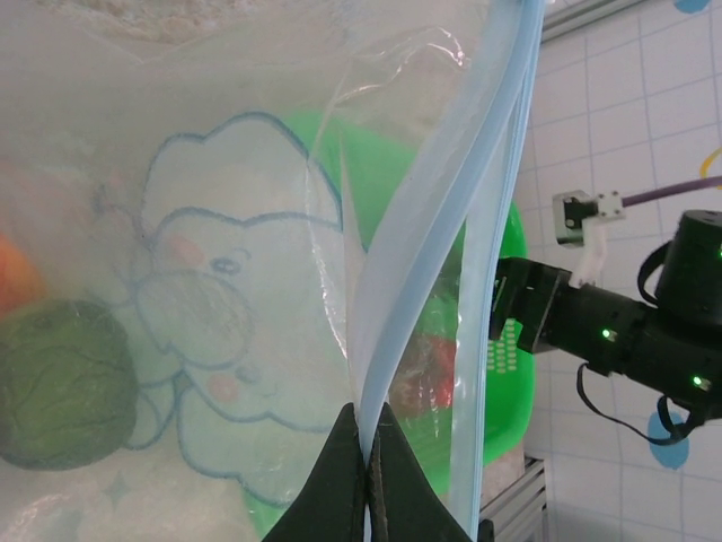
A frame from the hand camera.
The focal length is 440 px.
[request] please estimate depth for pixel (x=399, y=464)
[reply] 0.067 metres
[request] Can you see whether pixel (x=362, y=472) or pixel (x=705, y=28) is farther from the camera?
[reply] Pixel (x=705, y=28)
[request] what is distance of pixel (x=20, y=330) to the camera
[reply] 0.237 metres
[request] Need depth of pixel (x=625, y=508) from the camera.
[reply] 0.671 metres
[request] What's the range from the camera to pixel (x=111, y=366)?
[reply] 0.271 metres
